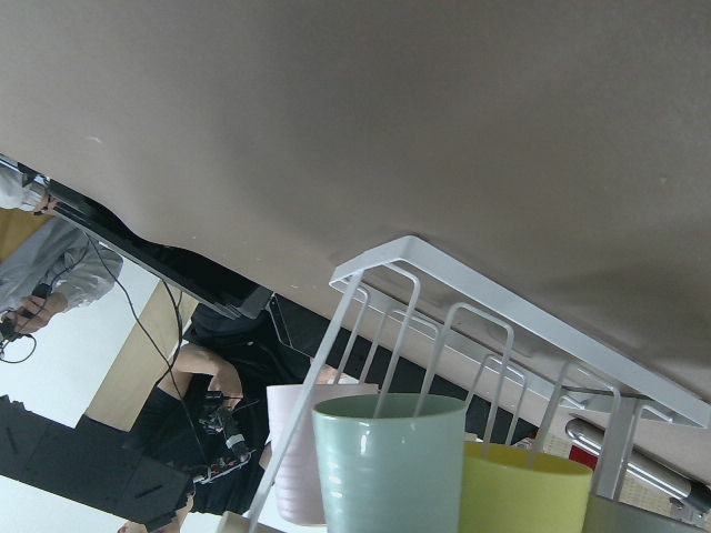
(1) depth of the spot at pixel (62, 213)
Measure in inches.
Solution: Its depth is about 22.0 inches.
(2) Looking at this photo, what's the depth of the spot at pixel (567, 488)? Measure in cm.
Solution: Looks like 24.4 centimeters.
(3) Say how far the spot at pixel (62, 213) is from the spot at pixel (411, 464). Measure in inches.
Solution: About 19.7 inches apart.
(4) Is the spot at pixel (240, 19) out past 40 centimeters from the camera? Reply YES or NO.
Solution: NO
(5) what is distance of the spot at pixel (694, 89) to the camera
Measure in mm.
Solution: Estimated at 117 millimeters.
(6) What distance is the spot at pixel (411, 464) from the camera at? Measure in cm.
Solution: About 22.1 centimeters from the camera.
